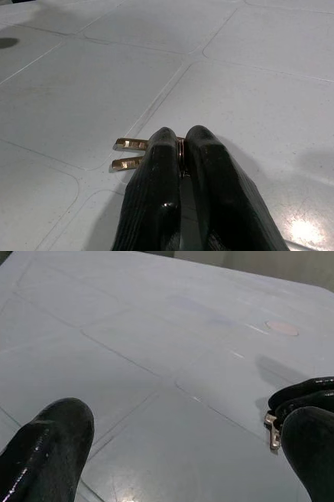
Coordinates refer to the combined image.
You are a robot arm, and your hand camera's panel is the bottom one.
* **far object the keys seen at (272, 433) vs the spot at pixel (220, 374):** spot at pixel (220, 374)
* **the spot at pixel (206, 367) depth value (centimeters):** 28.5
* **depth separation the spot at pixel (238, 407) to the spot at pixel (65, 271) (centimeters):** 22.1
